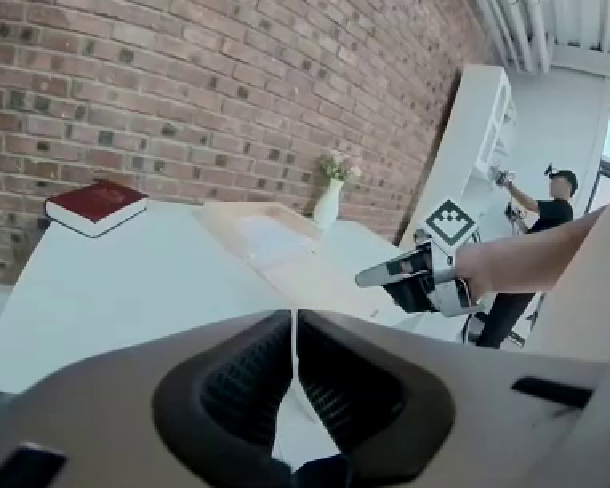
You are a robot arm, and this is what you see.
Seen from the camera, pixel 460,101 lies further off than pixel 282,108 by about 53.4 cm.
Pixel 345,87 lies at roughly 91.8 cm from the camera.
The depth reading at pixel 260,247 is 71.5 cm.
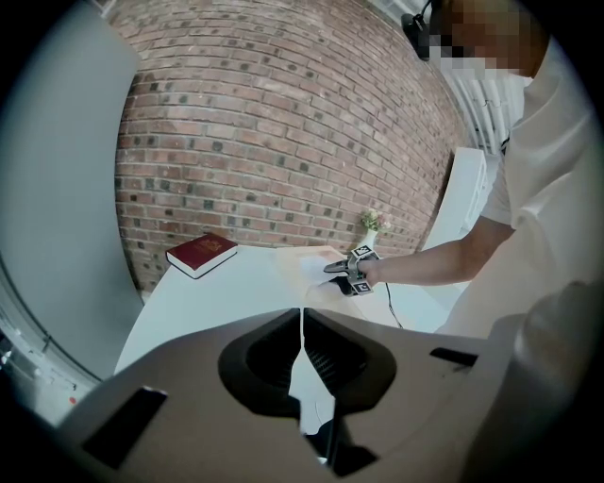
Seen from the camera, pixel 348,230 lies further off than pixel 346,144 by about 24.3 cm.
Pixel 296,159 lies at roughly 60.5 cm from the camera.
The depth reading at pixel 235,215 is 62.3 cm.
